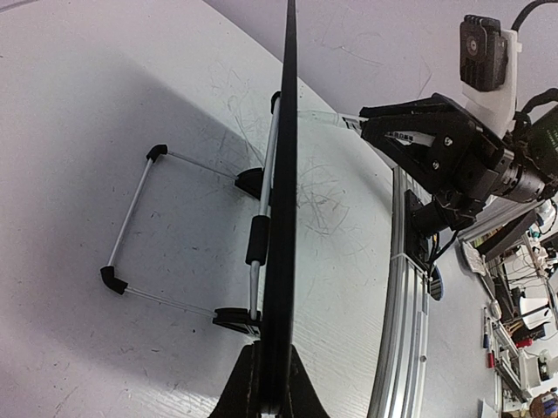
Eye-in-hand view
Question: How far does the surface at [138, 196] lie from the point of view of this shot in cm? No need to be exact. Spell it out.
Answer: twenty-six centimetres

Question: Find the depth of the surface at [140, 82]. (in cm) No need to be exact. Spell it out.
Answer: thirty-three centimetres

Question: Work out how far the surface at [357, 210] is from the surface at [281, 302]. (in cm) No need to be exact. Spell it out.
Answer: forty-three centimetres

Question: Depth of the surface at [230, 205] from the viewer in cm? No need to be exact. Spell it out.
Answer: thirty-two centimetres

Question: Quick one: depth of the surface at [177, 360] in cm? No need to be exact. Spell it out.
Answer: twenty-one centimetres

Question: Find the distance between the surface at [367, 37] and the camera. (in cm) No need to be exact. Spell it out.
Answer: fifty-three centimetres

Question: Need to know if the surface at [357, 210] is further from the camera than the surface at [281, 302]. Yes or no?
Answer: yes

